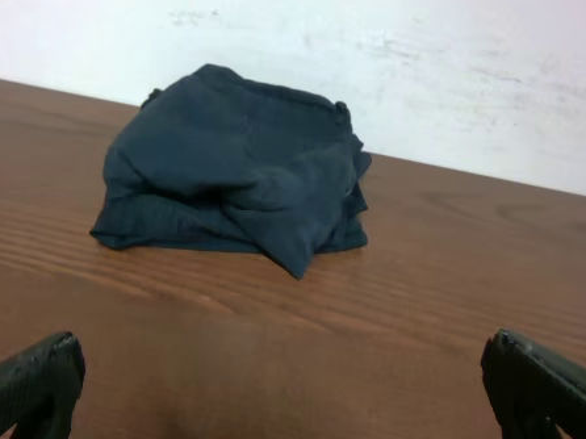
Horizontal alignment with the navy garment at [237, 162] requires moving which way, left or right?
left
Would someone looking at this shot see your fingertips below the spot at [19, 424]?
no
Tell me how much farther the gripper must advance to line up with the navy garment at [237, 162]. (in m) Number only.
0.269
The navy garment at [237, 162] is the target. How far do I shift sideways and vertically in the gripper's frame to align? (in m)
left: 0.041; down: 0.056
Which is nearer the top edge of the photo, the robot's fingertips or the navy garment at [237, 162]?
the navy garment at [237, 162]
